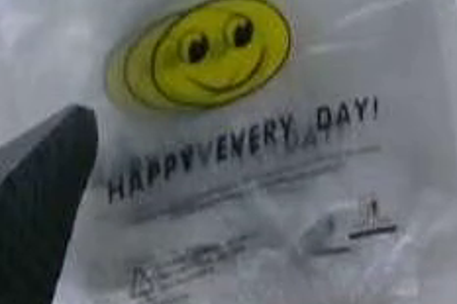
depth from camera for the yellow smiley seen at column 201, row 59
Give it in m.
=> 0.484 m.
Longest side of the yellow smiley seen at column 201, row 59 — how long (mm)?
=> 141 mm.
